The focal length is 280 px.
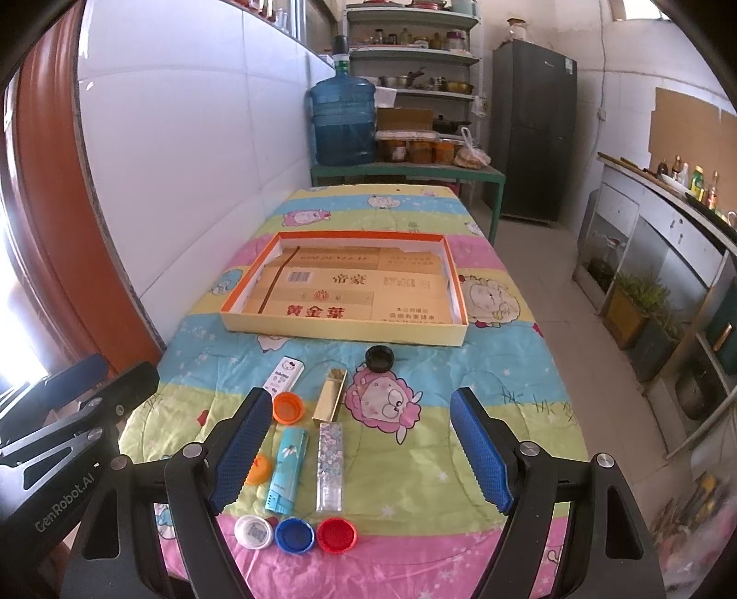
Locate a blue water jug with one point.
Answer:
(343, 122)

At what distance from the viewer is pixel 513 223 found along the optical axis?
6.285ft

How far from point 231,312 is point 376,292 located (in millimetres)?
194

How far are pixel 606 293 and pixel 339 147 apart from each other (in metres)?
1.46

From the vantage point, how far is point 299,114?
2.692ft

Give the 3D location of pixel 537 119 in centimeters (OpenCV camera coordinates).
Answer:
(124.7, -140.0, 137.8)

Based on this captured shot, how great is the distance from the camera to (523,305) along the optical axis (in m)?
0.37

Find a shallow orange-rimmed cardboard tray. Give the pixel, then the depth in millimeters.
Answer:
(456,296), 355 millimeters

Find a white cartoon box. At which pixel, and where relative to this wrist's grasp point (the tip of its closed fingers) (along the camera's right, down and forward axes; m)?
(286, 373), offset (-0.081, 0.024, 0.155)

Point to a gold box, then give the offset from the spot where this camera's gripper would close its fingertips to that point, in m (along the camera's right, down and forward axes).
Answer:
(330, 400), offset (-0.031, 0.041, 0.124)

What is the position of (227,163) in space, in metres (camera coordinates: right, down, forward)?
(-0.269, -0.302, 0.460)

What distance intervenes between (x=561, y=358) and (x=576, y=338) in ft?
0.59

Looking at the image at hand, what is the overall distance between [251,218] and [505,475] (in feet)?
2.18

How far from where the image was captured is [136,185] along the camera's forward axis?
0.814 ft

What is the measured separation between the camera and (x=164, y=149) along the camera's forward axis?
28.0 centimetres

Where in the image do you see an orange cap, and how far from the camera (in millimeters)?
(288, 407), 254 millimeters

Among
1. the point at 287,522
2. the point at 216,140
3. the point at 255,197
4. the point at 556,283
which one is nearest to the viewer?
the point at 287,522

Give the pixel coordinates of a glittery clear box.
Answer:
(330, 466)

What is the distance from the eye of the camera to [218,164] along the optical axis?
0.43 m

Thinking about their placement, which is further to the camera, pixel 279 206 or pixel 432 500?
pixel 279 206

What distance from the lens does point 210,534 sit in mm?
42

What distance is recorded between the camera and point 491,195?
2087 mm
